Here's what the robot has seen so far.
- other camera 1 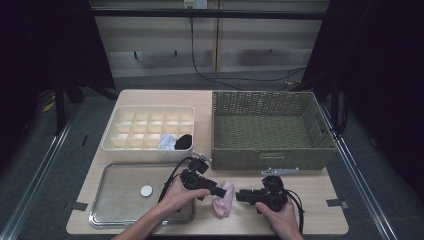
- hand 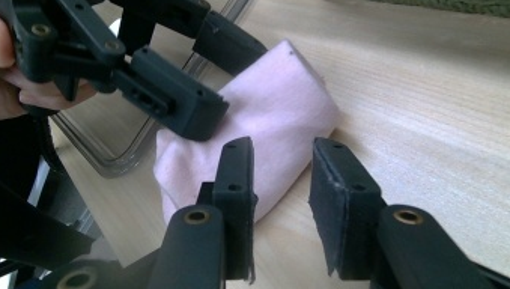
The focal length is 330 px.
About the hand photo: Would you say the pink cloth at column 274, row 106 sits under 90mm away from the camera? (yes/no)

no

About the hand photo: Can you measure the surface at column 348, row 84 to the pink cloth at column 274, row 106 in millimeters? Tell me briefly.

Approximately 50mm.

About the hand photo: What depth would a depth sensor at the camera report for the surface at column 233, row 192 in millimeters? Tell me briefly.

Looks like 72mm.

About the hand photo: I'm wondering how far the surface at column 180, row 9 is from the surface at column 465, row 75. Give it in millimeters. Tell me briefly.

Close to 136mm.

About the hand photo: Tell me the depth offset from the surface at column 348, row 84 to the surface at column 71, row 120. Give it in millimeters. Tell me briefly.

Approximately 137mm.

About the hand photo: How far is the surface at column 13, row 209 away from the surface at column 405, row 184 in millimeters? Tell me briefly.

Just about 465mm.

